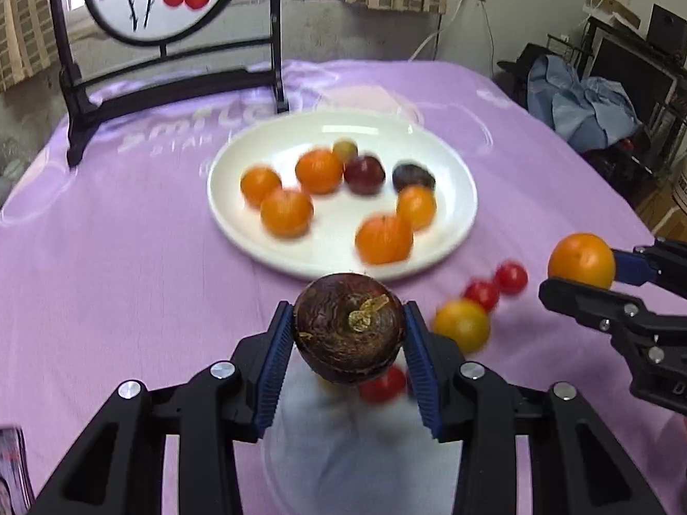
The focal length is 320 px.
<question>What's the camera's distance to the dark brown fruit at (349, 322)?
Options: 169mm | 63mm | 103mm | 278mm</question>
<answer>103mm</answer>
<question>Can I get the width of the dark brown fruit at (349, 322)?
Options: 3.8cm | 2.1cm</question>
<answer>3.8cm</answer>
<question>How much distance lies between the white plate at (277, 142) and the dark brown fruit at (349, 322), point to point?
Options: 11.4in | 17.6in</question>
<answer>11.4in</answer>
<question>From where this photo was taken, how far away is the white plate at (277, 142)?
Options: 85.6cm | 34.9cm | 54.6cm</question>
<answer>34.9cm</answer>
